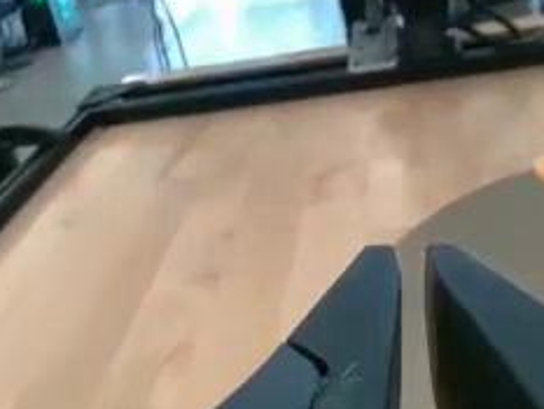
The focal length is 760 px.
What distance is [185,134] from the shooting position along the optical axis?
750 millimetres

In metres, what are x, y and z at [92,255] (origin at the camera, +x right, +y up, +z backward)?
(-0.130, -0.036, -0.571)

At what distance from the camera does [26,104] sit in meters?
4.19

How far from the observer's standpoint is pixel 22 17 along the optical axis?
16.024 feet

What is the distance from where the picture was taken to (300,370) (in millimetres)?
71

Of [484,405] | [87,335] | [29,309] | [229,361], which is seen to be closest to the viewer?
[484,405]

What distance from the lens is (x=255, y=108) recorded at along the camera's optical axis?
779 mm

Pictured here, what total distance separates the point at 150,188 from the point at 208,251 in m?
0.14

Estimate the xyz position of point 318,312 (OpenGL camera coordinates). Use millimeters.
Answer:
(5, -12, -84)

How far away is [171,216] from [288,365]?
532 millimetres

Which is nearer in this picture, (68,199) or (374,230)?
(374,230)

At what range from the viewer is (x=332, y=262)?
1.600ft

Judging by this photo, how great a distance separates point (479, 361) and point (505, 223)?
424mm

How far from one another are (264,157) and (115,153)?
0.17 meters

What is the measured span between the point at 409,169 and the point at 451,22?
234 millimetres

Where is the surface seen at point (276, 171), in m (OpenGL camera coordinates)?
(0.005, 0.028, -0.631)

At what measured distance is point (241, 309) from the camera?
46.5 cm

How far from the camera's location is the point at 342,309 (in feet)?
0.28

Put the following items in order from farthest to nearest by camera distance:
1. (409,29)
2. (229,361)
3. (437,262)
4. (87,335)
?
(409,29) > (87,335) > (229,361) > (437,262)

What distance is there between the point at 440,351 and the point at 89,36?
17.719 feet

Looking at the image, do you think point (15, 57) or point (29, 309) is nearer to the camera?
point (29, 309)

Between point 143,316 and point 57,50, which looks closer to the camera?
point 143,316

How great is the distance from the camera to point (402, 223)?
0.51 meters
